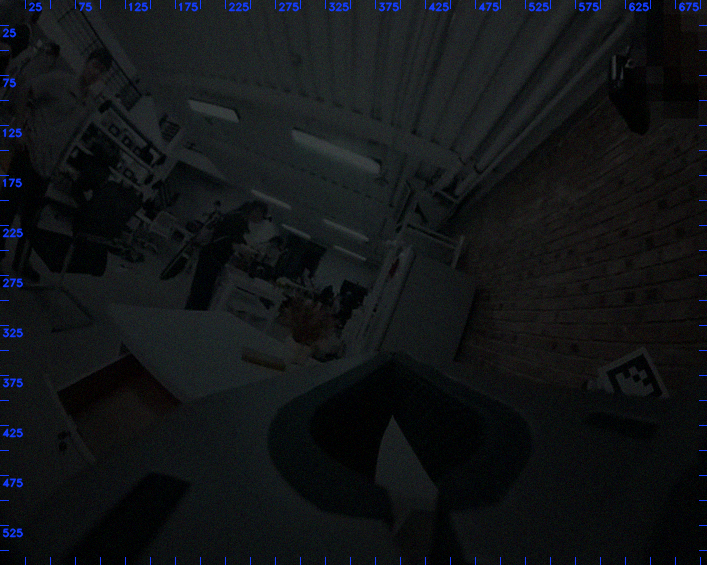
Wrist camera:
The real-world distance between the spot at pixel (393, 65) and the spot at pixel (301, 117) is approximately 160cm.
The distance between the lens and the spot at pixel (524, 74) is 64cm.
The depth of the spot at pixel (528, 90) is 90cm.
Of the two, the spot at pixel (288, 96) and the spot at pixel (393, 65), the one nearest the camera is the spot at pixel (393, 65).
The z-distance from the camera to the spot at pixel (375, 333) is 140cm.
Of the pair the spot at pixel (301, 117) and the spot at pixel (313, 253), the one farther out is the spot at pixel (313, 253).
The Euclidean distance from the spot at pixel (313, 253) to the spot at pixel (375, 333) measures 383cm.
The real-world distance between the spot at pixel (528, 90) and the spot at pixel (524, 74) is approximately 51cm.
